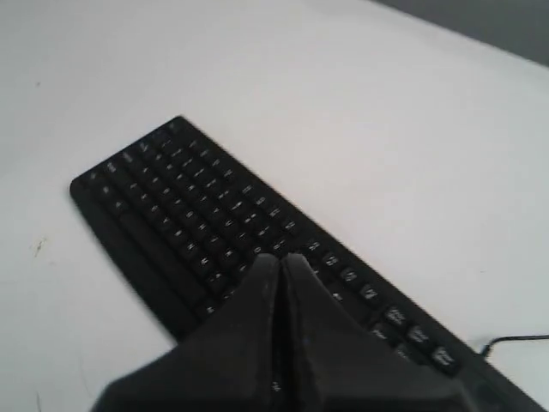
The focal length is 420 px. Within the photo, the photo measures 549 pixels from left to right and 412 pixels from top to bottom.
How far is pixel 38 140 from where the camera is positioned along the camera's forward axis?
486 mm

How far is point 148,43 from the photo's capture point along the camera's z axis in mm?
601

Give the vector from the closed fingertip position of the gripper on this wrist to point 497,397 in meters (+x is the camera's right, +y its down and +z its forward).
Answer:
(0.136, 0.095, 0.143)

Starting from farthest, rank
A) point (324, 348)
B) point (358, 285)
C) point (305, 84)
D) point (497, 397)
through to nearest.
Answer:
point (305, 84), point (358, 285), point (497, 397), point (324, 348)

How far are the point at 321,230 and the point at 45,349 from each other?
235 mm

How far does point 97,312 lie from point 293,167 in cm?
22.2

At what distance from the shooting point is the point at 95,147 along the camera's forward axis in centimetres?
47.3

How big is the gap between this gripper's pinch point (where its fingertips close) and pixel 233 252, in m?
0.230

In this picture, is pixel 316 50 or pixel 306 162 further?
pixel 316 50

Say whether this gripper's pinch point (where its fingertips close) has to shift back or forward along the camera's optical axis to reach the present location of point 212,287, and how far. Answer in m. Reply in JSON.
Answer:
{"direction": "forward", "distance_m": 0.209}

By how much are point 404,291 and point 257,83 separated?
0.309m

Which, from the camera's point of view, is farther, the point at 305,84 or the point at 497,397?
the point at 305,84

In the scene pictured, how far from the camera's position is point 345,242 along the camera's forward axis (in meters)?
0.370

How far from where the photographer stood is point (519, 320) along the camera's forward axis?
316 mm

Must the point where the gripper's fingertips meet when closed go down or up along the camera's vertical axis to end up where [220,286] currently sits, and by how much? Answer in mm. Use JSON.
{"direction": "down", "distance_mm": 42}

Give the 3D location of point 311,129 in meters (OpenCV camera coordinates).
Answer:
(0.042, -0.066, 0.467)

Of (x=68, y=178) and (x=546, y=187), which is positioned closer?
(x=546, y=187)

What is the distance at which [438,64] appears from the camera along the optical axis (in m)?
0.522

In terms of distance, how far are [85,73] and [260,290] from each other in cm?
56.0

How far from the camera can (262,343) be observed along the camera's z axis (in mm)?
71

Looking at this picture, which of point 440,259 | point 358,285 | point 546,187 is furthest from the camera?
point 546,187

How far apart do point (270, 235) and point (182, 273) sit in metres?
0.078

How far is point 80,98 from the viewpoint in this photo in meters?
0.531

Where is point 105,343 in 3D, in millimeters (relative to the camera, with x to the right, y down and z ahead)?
(-130, 119, 328)

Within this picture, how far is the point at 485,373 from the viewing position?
0.273 m

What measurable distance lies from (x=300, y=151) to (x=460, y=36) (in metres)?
0.287

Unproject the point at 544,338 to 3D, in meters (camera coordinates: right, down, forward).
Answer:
(0.193, 0.107, 0.305)
